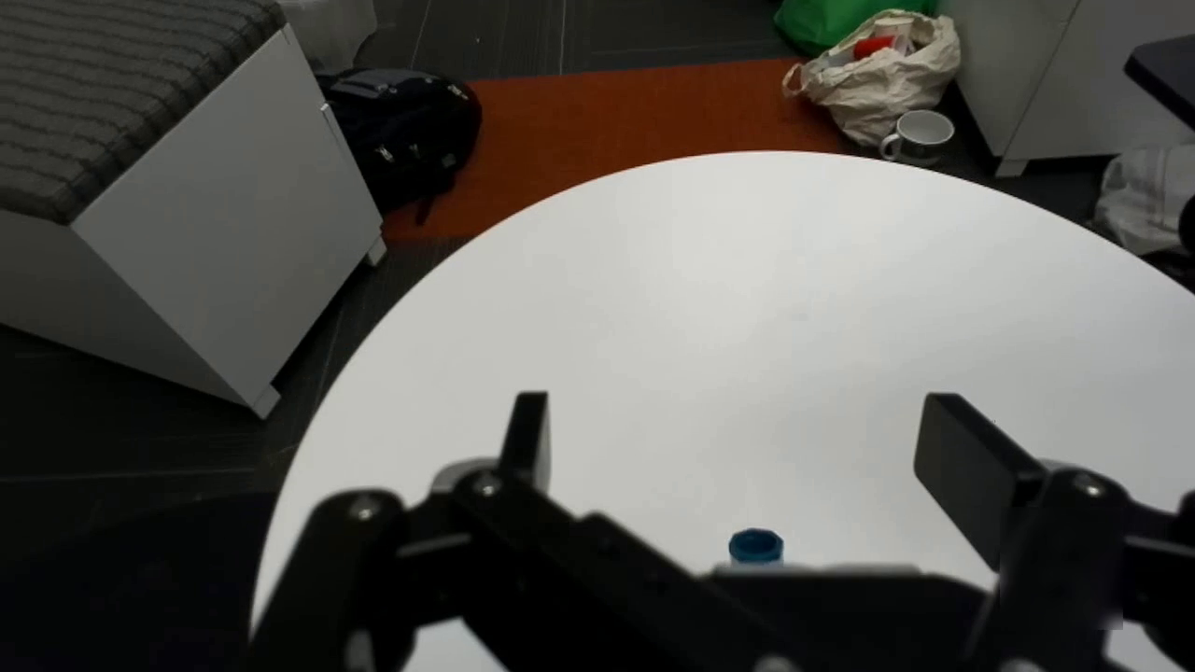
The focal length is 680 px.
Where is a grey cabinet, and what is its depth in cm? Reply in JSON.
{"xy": [224, 244], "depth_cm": 107.6}
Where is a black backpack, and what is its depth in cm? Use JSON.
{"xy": [401, 130], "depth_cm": 147.8}
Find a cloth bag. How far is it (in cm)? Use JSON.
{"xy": [873, 76], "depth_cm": 155.5}
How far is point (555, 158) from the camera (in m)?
1.660
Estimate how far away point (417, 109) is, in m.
1.512
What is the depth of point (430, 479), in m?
0.402
